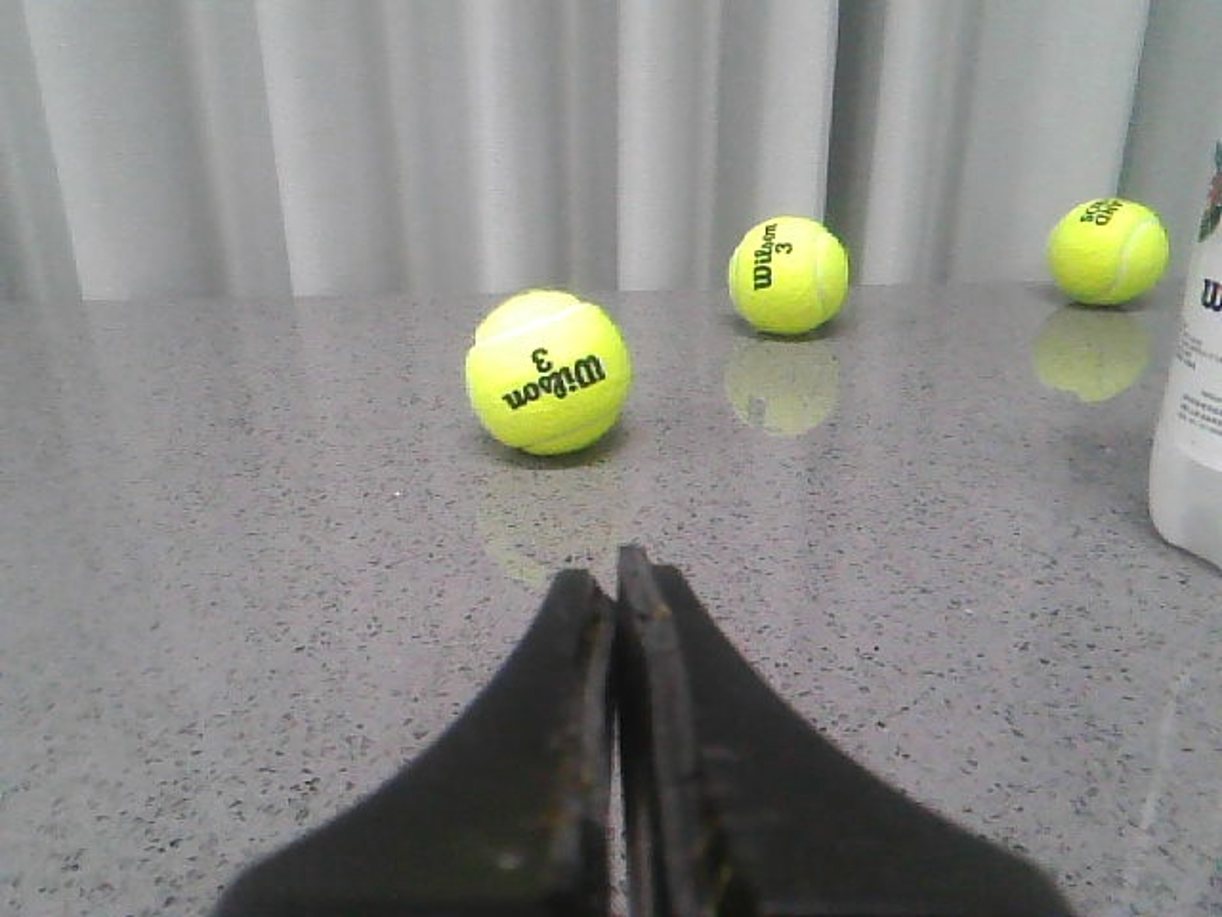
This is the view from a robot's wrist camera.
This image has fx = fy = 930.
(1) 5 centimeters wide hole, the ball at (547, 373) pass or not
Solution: no
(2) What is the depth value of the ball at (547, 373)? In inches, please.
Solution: 14.4
